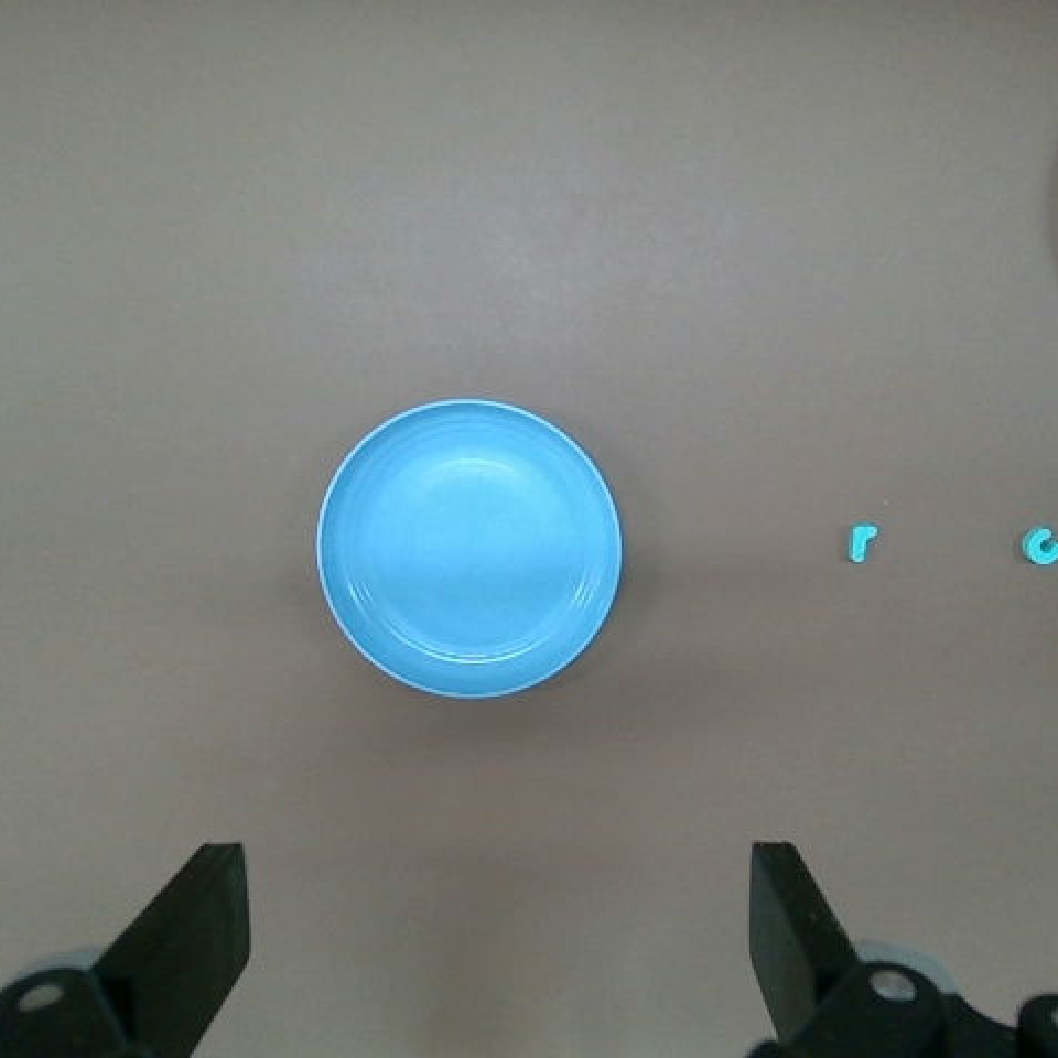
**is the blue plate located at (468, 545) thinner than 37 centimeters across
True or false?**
true

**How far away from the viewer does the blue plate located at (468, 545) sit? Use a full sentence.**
The distance from the camera to the blue plate located at (468, 545) is 57.2 centimeters.

